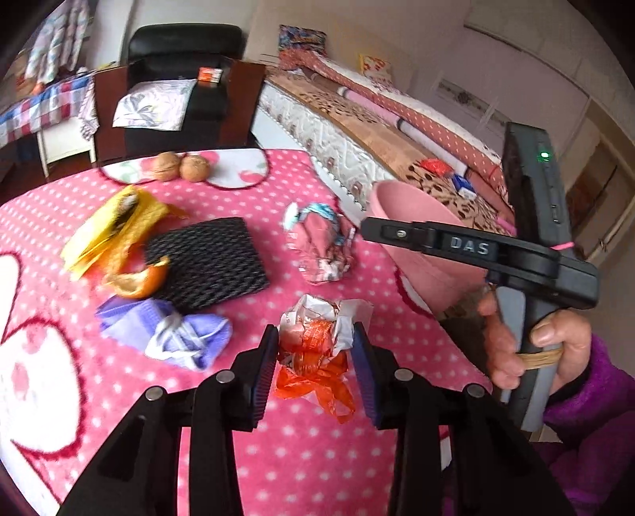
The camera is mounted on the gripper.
In this picture, how far from the camera is the spot at column 211, row 89, in centimetres? Say it as you would aloud.
ninety-five centimetres

What's the camera's distance to the desk at column 278, row 457, in centimetres? Say it as you would aloud.
twelve centimetres

camera to the crumpled orange-and-white wrapper at column 317, row 349 distance pls
In centimetres, please. Say it as you would aloud.
twelve centimetres

For this image, determine the depth of the spot at column 261, row 108. In centimetres, please. Say it as you would aloud.
one hundred twelve centimetres

Say which is nearer to the lens: the spot at column 250, row 99 or the spot at column 475, row 91.
the spot at column 250, row 99

Guess how far the spot at column 227, row 128 is from the lens. In centimetres, please. Say it as you would aloud.
one hundred fourteen centimetres

Measure the straight-line distance from the desk at column 278, row 457 to the spot at column 250, row 99. In centimetres, please. Say it as you would aloud.
one hundred forty-four centimetres

distance from camera to the spot at column 203, row 132, in centimetres? Say it as you would aloud.
one hundred seven centimetres

